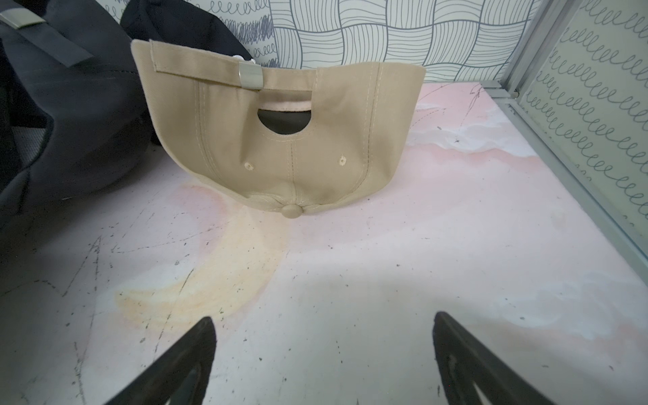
Query: With the metal buckle fixed, is moving the gripper to the right what it would take to align them?
Options: Yes | No
Result: No
Query: If the robot picked up the metal buckle and carried it over to the tan cap at pixel (x=280, y=140), would it move up or down in the image?
Options: up | down
Result: down
Query: Is the tan cap at pixel (x=280, y=140) left of the robot's gripper in this frame?
Options: Yes | No
Result: Yes
